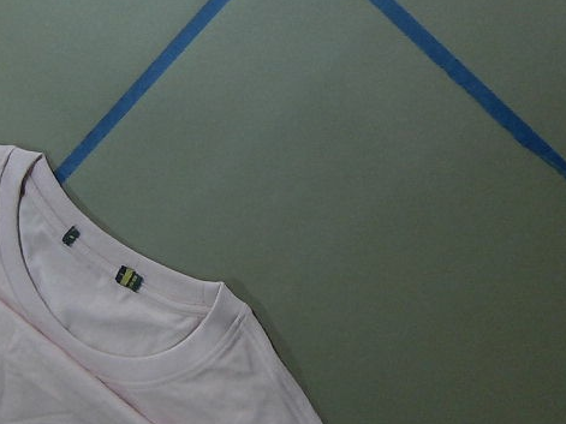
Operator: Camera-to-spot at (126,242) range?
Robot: 362 millimetres
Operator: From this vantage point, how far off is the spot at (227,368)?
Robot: 355 millimetres
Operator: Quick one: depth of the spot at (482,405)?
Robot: 330 millimetres
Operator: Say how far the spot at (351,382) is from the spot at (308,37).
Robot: 211 millimetres
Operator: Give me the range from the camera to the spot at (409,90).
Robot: 329 millimetres
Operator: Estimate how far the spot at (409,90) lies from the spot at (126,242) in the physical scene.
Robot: 201 millimetres
